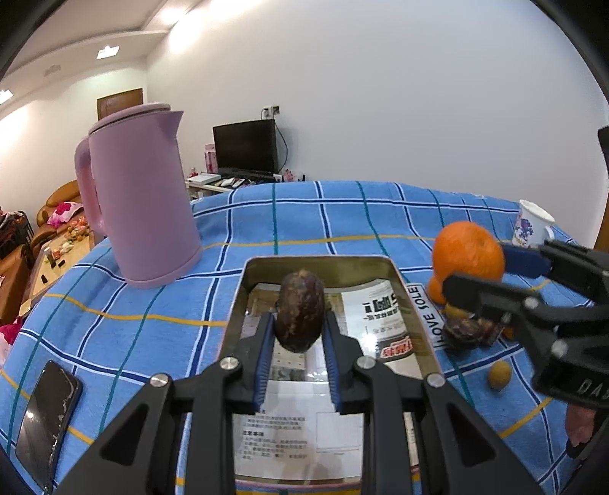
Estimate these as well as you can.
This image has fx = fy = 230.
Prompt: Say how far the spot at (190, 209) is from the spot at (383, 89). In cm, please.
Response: It comes to 139.2 cm.

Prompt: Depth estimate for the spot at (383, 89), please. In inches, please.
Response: Close to 41.6 in.

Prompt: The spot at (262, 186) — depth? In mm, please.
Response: Around 406 mm.

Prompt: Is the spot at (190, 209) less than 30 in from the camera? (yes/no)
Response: Yes.

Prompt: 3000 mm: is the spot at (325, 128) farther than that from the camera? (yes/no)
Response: No.

